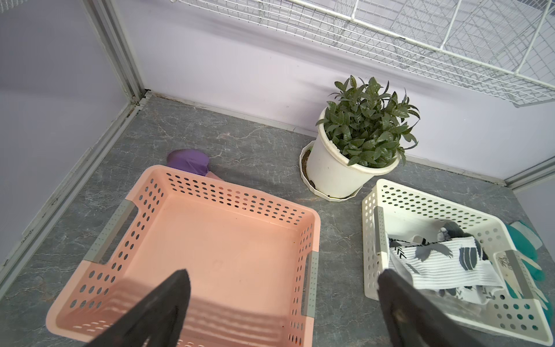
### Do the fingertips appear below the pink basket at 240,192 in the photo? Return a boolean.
True

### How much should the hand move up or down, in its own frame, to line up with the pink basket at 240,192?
9.8 cm down

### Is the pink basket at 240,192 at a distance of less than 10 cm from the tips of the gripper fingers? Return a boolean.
False

